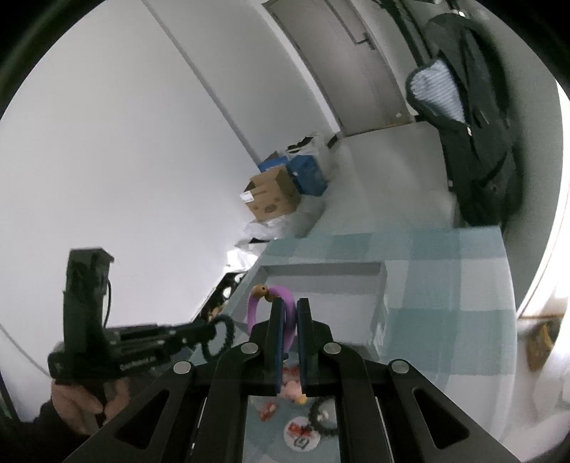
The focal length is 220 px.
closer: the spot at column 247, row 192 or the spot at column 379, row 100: spot at column 247, row 192
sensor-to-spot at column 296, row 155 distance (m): 1.42
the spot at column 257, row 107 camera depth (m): 1.41
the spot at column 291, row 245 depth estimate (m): 0.44
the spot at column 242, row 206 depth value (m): 1.30
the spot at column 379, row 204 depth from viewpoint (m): 1.10
